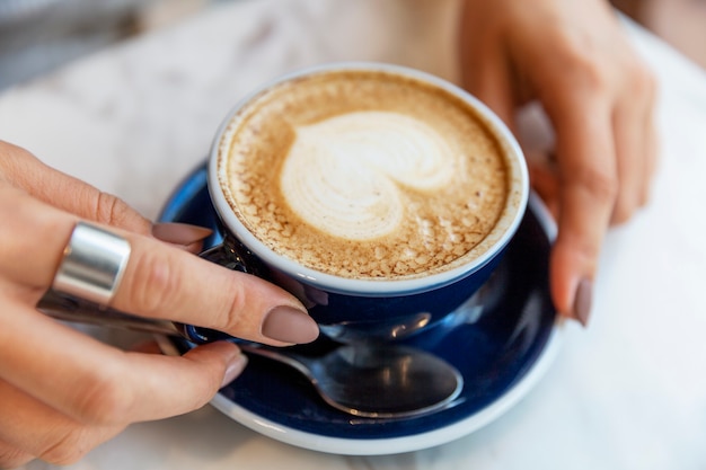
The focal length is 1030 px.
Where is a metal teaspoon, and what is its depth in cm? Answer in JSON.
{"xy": [328, 373], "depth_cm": 30.7}
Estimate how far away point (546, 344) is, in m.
0.315
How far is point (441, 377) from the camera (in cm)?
30.9
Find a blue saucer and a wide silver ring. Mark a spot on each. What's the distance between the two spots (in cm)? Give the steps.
Blue saucer: at (465, 345), depth: about 32.1 cm
Wide silver ring: at (91, 264), depth: about 25.7 cm
Difference across the image: about 10.4 cm
Depth difference = 32.1 - 25.7 = 6.4 cm
Distance = sqrt(difference across the image^2 + depth difference^2) = sqrt(10.4^2 + 6.4^2) = 12.2 cm
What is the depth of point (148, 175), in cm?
38.7
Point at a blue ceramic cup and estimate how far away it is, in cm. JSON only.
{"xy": [367, 293], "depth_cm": 28.1}
